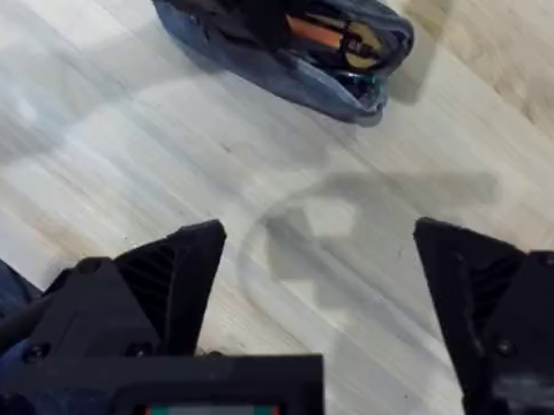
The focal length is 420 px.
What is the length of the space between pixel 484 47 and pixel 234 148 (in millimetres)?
260

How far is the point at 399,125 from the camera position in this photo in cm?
40.3

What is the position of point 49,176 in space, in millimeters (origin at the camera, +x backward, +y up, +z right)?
(-451, 31, -229)

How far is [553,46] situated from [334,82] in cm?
23.2

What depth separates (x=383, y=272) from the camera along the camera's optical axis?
0.42m

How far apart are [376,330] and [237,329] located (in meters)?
0.14

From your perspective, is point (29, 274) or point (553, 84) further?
point (29, 274)

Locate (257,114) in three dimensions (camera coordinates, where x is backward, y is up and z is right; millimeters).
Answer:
(-418, 92, -18)

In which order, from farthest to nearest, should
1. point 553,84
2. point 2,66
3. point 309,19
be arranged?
1. point 2,66
2. point 553,84
3. point 309,19

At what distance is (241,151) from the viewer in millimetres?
425

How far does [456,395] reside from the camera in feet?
1.40

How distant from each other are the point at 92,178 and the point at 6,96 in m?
0.12

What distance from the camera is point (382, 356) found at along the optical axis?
0.43 m

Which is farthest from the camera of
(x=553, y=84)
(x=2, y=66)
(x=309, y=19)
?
(x=2, y=66)

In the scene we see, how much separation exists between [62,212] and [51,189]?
0.03 metres

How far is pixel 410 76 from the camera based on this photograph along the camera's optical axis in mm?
397

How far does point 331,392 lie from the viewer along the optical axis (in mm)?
440

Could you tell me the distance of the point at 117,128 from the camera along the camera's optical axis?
1.433 feet

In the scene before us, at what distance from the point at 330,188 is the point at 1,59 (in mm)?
350

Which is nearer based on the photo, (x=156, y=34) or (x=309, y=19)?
(x=309, y=19)

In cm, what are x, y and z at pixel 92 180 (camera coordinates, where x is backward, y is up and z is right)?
(-44.6, 2.8, -18.5)

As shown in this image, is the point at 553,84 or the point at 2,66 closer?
the point at 553,84

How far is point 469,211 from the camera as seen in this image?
40.4 centimetres
